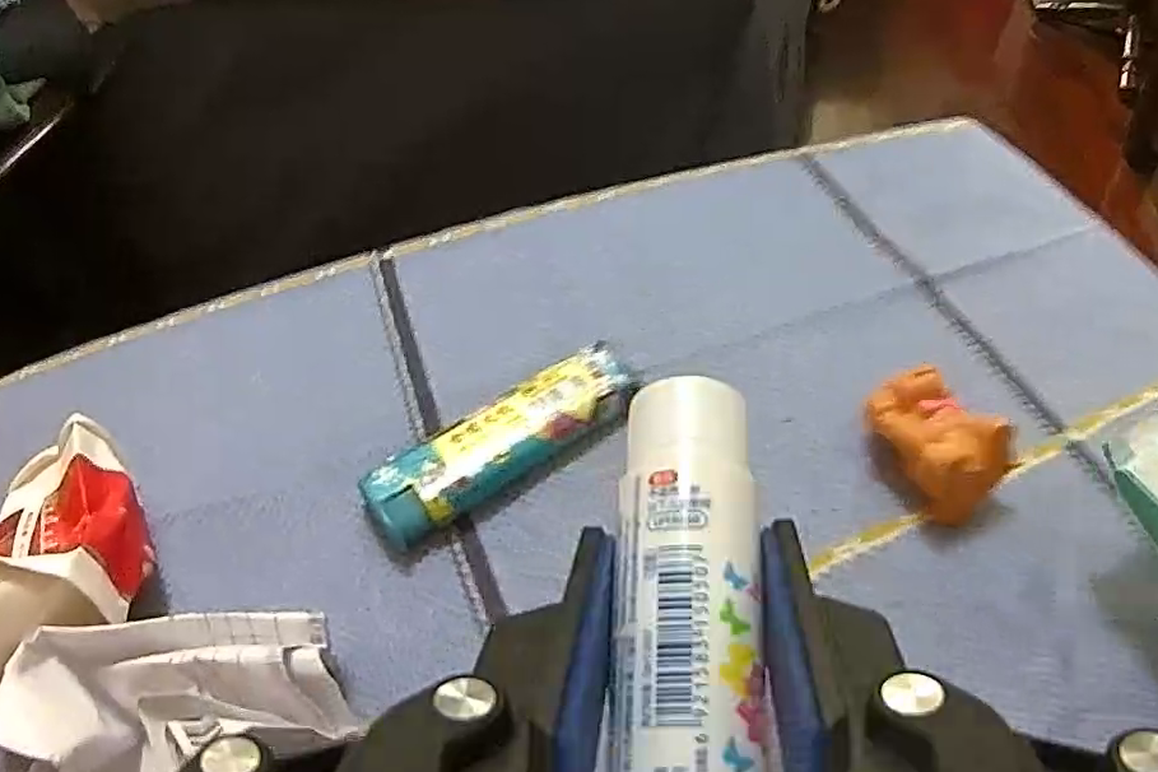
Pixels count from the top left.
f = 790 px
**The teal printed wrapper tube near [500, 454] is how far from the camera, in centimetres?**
19.1 cm.

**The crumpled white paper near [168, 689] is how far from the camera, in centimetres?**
11.6 cm.

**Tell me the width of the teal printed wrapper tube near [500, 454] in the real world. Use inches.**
0.9 in.

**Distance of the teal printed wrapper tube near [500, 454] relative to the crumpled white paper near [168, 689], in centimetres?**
10.0 cm.

